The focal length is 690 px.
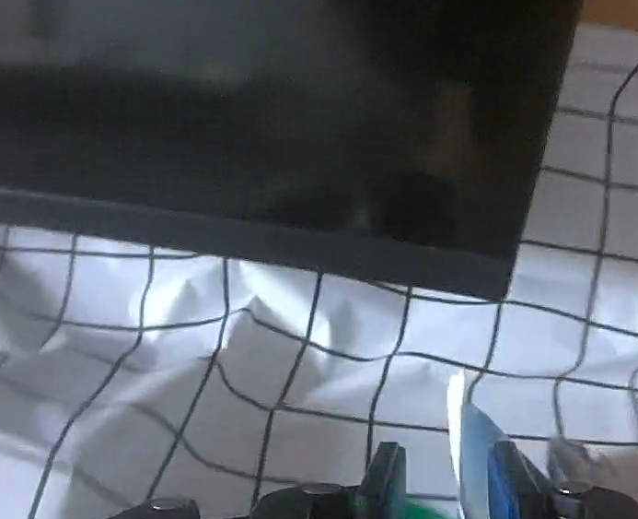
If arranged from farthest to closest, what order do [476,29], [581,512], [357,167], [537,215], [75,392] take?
[537,215], [75,392], [357,167], [476,29], [581,512]

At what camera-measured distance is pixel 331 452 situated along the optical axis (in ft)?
1.00

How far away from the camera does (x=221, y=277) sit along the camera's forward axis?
335 mm

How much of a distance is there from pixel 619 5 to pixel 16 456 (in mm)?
351

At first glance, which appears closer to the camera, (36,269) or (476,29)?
(476,29)

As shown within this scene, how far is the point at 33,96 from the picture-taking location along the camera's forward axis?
249 millimetres

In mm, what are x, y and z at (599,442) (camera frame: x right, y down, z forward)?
(137, 91, 313)

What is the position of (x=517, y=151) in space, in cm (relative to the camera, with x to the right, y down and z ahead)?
(6.9, -3.8, 23.2)

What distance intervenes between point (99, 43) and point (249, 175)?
0.08 meters

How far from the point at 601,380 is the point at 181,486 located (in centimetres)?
21.6

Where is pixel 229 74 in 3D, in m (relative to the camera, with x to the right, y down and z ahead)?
(-0.033, -0.064, 0.235)

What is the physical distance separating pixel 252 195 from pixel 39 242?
169mm

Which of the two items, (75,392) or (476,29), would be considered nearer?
(476,29)

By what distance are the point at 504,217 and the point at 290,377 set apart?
136 millimetres

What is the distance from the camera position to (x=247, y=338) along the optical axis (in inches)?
12.81

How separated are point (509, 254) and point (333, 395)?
116mm

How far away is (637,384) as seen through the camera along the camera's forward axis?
339mm

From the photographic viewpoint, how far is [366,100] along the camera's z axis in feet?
0.76

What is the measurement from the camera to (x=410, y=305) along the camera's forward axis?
1.136 ft

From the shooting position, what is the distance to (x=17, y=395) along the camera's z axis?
0.27m

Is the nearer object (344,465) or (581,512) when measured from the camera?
(581,512)

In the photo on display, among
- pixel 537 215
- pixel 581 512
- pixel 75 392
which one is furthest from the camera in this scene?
pixel 537 215

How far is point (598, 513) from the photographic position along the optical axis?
85 mm
